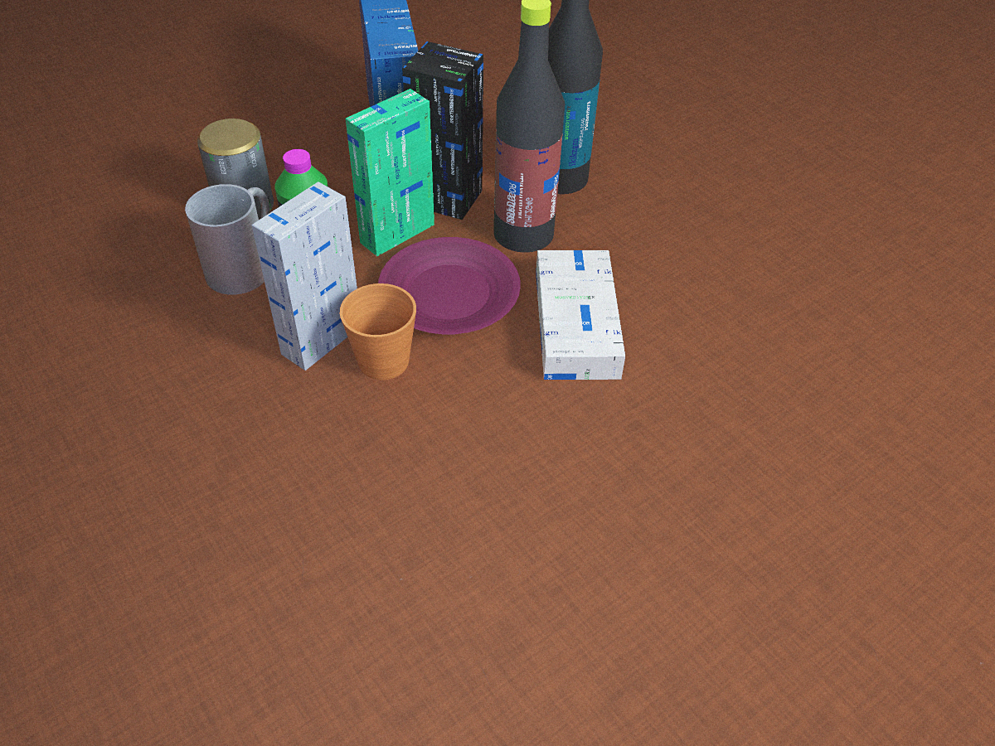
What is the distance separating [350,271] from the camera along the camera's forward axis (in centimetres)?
97.8

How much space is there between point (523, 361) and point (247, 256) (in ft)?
1.10

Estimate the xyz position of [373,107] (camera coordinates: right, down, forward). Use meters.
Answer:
(-0.138, -0.295, 1.023)

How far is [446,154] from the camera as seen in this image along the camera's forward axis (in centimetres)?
111.0

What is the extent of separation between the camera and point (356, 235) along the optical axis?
1.15 metres

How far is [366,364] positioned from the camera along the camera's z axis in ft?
3.20

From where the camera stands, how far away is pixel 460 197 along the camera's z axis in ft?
3.77

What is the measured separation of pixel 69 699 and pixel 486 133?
88.6cm

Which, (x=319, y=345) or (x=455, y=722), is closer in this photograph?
(x=455, y=722)

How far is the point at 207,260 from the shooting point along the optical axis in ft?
3.42

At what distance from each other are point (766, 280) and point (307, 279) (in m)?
0.55

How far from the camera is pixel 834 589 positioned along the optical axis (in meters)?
0.84

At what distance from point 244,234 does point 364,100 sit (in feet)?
1.38

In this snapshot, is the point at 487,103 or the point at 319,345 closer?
the point at 319,345

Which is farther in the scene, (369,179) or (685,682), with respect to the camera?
(369,179)

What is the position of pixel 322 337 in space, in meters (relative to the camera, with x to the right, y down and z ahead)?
(-0.189, -0.038, 0.997)

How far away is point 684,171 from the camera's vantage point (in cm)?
125.4

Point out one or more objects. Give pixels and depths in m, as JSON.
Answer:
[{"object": "box", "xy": [391, 170], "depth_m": 1.057}]
